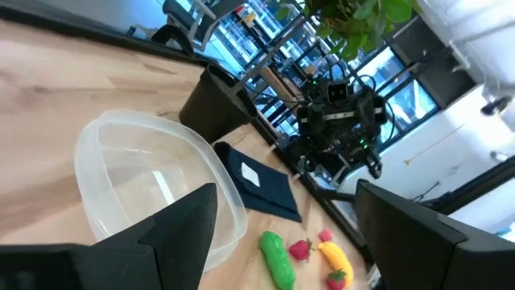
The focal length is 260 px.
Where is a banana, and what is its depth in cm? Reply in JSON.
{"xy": [335, 256], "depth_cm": 53.9}
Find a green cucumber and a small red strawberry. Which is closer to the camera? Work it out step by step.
Green cucumber: at (270, 242), depth ≈ 38.1 cm
Small red strawberry: at (301, 249), depth ≈ 44.4 cm
Depths: 38.1 < 44.4
Closer: green cucumber
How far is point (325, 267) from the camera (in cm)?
52.4
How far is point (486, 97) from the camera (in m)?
4.162
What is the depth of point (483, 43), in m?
3.514
